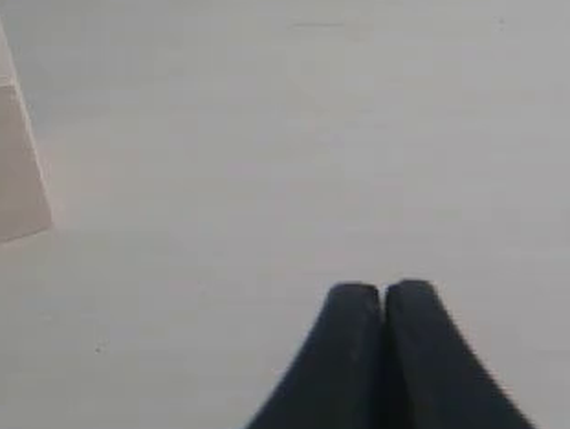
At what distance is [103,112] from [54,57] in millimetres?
76

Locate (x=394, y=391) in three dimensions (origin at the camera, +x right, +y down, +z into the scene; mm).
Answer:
(12, 18, 97)

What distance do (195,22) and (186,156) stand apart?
14.6cm

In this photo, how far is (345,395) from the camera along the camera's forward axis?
0.297 feet

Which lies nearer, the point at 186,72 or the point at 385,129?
the point at 385,129

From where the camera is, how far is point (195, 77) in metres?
0.530

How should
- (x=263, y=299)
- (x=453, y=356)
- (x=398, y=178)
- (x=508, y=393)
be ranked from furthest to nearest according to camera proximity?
(x=398, y=178) > (x=263, y=299) > (x=508, y=393) > (x=453, y=356)

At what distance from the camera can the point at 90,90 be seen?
52.7cm

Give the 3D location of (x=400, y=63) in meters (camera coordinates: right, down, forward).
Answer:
(0.068, -0.089, 0.526)

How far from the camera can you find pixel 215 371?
36.1 cm

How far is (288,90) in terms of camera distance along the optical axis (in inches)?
20.15

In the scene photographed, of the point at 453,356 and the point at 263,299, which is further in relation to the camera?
the point at 263,299

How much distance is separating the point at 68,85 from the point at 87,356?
211mm

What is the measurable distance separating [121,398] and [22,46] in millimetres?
296

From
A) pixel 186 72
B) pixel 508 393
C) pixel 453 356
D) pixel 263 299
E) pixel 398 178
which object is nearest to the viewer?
pixel 453 356

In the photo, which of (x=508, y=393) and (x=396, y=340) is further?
(x=508, y=393)

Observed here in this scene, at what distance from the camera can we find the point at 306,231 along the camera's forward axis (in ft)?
1.372

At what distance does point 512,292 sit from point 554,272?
2.2 cm

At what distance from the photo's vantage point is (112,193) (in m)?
0.451

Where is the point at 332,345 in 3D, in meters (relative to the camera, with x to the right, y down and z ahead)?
(0.005, 0.014, 0.100)

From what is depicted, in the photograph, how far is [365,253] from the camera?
15.87 inches

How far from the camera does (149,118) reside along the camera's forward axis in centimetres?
49.9

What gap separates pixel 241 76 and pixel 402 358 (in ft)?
1.453
